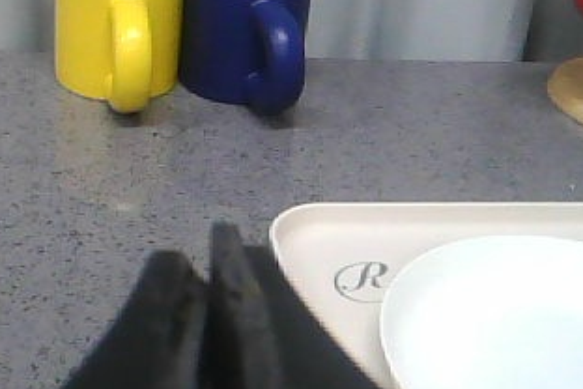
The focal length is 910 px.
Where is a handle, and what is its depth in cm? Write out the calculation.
Location: (271, 86)
Opposite edges: (275, 2), (275, 113)
Apparent size = 113 − 2 = 111 px
Actual size ≈ 7.1 cm
Distance = focal length × actual size ÷ apparent size = 910 × 7.1 ÷ 111 = 58.2 cm
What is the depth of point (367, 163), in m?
0.564
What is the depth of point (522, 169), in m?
0.569
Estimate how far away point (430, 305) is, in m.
0.423
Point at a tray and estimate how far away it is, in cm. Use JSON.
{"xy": [339, 253], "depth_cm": 46.9}
